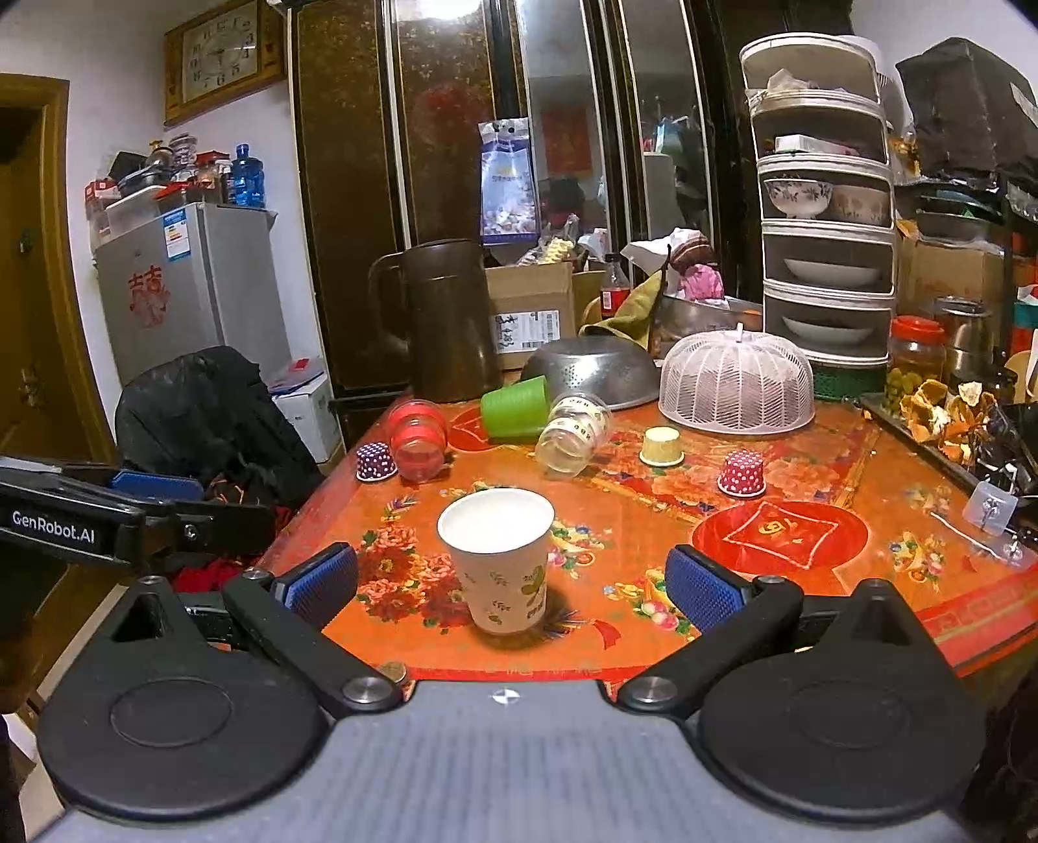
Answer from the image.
### Applying a synthetic depth-of-field filter focused right near the lens, which would lose less detail, the white paper cup at pixel 495,534 or the brown jug at pixel 452,352?
The white paper cup.

### Suppose a laser rangefinder on the camera measures both. Which reflection returns later, the white paper cup at pixel 495,534 or the green cup at pixel 513,411?
The green cup.

### If someone accidentally deleted half the image and the part of the tiered dish rack at pixel 819,294 vanished, which half went, right or left?
Right.

